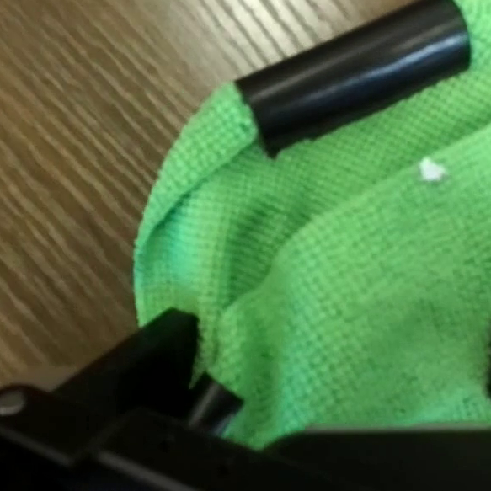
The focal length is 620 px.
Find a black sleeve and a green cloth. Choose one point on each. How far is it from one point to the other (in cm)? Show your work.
Black sleeve: pixel (358, 74), depth ~ 13.9 cm
Green cloth: pixel (468, 245), depth ~ 14.2 cm
Gap across the image ~ 4.7 cm
Depth gap = 14.2 - 13.9 = 0.3 cm
Distance = sqrt(gap across the image**2 + depth gap**2) = sqrt(4.7**2 + 0.3**2) = 4.7 cm
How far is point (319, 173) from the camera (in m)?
0.149
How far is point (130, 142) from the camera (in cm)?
15.5
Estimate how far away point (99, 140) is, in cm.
15.5
